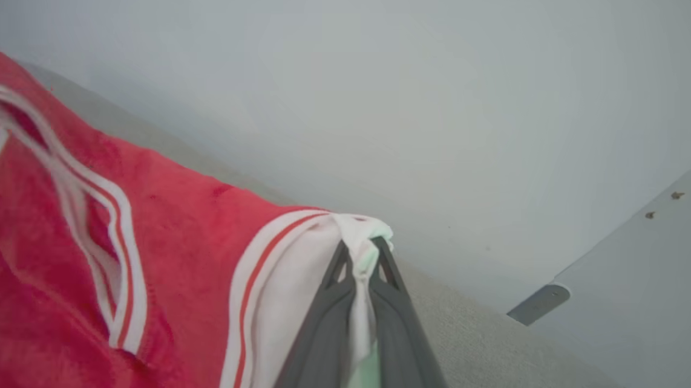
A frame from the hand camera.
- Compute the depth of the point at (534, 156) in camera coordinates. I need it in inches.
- Approximately 11.8 inches.
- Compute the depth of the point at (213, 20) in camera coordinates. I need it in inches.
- Approximately 15.0 inches.
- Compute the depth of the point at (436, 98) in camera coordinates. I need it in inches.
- Approximately 12.2 inches.
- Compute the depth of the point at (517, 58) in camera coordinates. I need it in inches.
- Approximately 10.1 inches.
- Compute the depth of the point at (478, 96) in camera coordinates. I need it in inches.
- Approximately 11.4 inches.
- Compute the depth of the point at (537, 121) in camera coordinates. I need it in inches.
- Approximately 11.0 inches.
